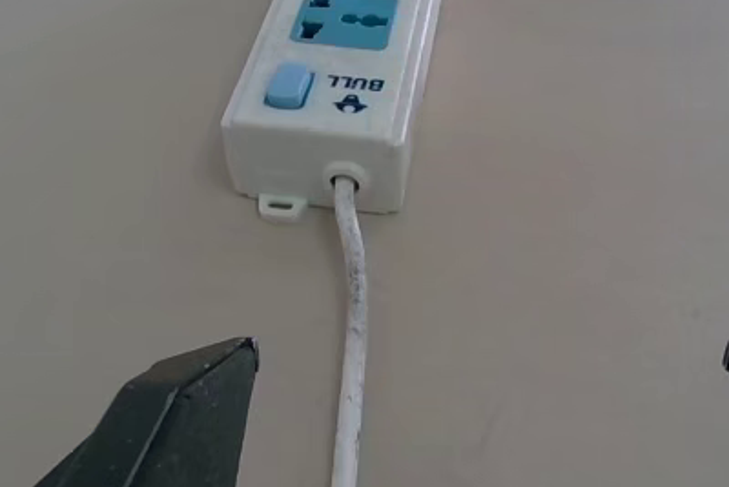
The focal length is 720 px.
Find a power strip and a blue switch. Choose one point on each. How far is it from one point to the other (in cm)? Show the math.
Power strip: at (327, 92), depth: about 21.3 cm
Blue switch: at (287, 92), depth: about 20.7 cm
Difference in the image plane: about 1.1 cm
Depth difference = 21.3 - 20.7 = 0.6 cm
Total distance = sqrt(difference in the image plane^2 + depth difference^2) = sqrt(1.1^2 + 0.6^2) = 1.3 cm
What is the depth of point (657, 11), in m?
0.307
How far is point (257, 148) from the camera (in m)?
0.211
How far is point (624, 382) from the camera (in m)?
0.198
